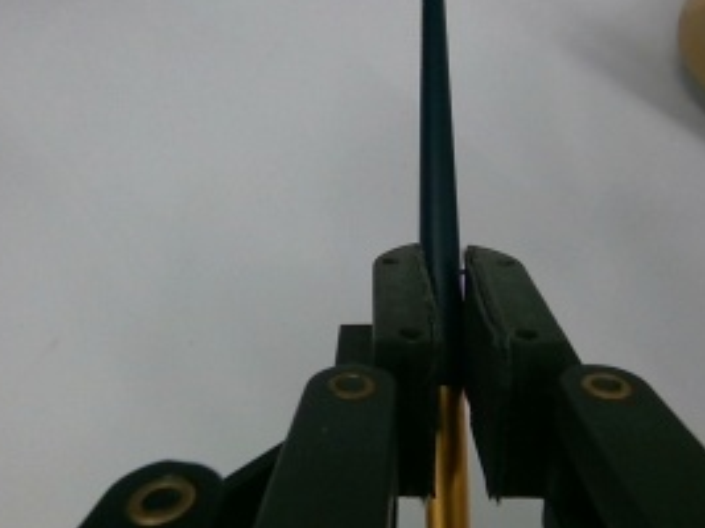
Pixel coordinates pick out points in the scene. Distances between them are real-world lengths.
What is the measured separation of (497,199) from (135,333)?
132 millimetres

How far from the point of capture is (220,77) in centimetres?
22.5

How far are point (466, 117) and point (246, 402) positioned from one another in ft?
0.39

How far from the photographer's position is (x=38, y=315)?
0.22m

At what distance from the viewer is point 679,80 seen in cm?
18.0

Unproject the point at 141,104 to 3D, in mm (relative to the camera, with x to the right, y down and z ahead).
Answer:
(-83, -63, 230)

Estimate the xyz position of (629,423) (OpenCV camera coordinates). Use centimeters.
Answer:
(3.0, 1.7, 5.9)

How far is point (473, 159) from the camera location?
7.50 inches

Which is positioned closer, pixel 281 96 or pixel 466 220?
pixel 466 220

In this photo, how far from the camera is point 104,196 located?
22.3 cm

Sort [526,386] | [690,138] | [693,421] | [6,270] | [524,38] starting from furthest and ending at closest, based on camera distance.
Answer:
[6,270] → [524,38] → [690,138] → [693,421] → [526,386]

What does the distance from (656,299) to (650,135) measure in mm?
54

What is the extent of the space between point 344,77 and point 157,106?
0.248 ft

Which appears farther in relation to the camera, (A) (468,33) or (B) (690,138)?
(A) (468,33)

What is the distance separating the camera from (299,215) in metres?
0.20

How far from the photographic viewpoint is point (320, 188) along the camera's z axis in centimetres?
20.2

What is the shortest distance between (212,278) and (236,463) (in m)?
0.06

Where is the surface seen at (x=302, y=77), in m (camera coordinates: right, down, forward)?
(-0.018, -0.070, 0.216)

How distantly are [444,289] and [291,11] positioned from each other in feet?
0.57

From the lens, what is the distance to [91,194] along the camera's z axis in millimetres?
224

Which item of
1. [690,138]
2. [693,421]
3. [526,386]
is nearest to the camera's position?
[526,386]

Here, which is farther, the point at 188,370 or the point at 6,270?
the point at 6,270

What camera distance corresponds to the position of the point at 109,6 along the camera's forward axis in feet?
0.82
